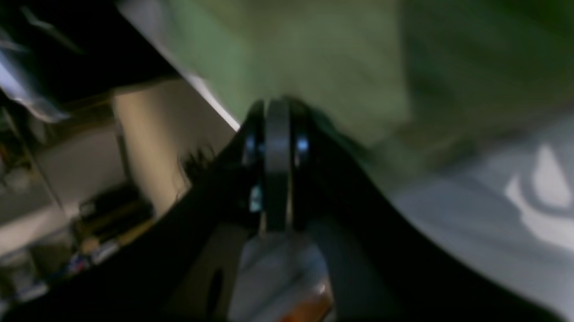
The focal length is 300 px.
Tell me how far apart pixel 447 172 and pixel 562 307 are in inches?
2.38

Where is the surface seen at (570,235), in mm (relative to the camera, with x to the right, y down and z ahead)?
(93, 24, 100)

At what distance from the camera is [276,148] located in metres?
0.091

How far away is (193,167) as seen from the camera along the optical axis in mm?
2372

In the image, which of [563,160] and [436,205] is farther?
[436,205]

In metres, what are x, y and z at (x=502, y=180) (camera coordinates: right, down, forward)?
(0.077, 0.007, 0.108)

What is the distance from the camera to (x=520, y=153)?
0.330ft

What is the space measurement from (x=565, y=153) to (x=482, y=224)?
0.130 ft

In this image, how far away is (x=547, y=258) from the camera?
0.352 feet

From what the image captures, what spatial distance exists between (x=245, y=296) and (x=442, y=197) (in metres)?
0.163

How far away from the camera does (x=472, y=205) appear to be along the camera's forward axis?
0.392ft

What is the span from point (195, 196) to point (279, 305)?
0.183 meters

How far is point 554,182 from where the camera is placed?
0.097 metres

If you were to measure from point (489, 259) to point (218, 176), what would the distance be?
0.375ft

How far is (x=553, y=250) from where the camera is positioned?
4.13 inches

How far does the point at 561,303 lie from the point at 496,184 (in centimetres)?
4.9

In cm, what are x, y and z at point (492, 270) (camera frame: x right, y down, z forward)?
(8.3, 4.4, 12.4)

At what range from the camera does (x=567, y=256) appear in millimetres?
103

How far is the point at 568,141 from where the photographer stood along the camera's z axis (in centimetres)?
9.0
